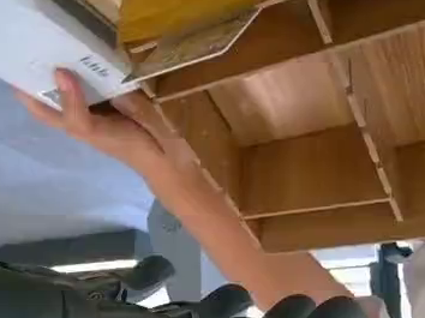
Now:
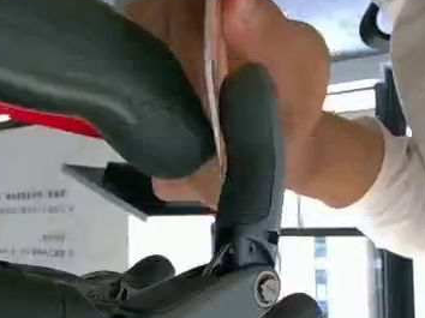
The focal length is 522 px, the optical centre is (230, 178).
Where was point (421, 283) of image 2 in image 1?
out of view
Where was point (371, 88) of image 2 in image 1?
[368, 265]
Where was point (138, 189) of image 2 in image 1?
out of view
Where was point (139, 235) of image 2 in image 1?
out of view
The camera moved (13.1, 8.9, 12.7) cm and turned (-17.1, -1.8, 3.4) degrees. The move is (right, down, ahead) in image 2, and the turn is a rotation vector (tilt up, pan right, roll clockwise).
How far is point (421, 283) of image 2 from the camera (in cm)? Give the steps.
Match in image 1: out of view, so can't triangulate
Estimated depth ≈ 330.9 cm
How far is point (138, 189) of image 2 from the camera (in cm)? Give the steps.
Match in image 1: out of view, so can't triangulate
Estimated depth ≈ 123.7 cm
